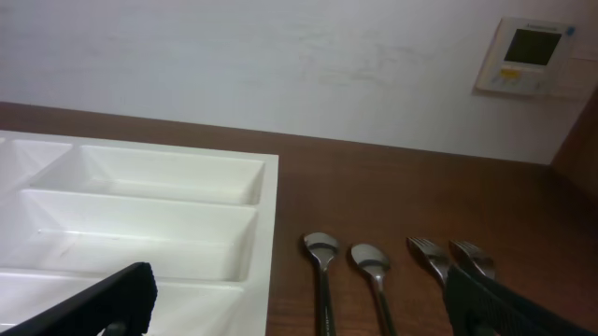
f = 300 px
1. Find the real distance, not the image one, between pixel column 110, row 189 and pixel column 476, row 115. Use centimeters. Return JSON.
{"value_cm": 66.0}
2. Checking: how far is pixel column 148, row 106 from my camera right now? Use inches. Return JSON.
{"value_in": 24.0}
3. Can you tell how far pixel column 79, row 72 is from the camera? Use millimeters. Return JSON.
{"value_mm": 577}
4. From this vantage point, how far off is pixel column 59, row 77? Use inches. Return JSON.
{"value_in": 22.9}
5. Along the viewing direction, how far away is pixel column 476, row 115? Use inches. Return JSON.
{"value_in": 24.0}
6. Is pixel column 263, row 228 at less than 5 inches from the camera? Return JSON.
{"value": false}
